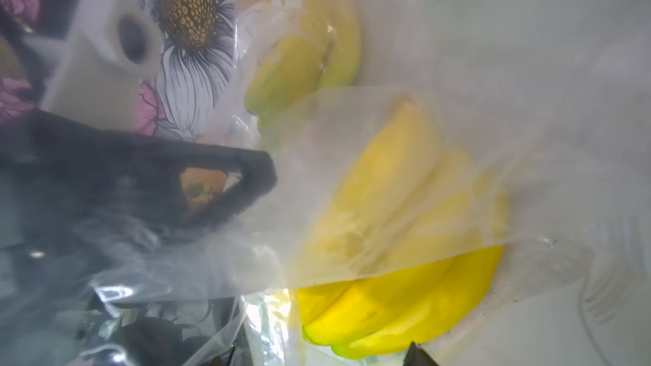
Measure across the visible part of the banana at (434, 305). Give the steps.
True size: about 9.5 cm
Edges: (361, 358), (498, 260)
Size in the image = sqrt((498 - 361)^2 + (358 - 260)^2) = 168 px
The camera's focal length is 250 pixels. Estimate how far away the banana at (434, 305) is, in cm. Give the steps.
Distance = focal length * true size / size in the image = 250 * 9.5 / 168 = 14.1 cm
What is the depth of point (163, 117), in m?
0.438
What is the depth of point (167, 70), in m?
0.400
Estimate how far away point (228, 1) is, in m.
0.380
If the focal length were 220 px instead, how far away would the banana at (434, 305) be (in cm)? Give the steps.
Distance = focal length * true size / size in the image = 220 * 9.5 / 168 = 12.4 cm
